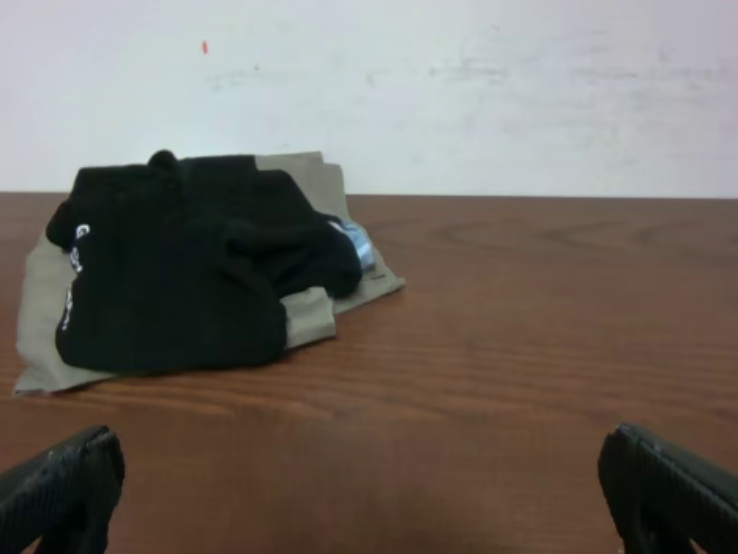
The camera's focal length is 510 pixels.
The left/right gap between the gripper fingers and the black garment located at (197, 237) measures 0.116 m left.
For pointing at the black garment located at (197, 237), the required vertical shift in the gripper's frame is down.
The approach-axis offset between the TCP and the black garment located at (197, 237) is 0.260 m.
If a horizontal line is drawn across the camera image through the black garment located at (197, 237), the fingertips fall below it.
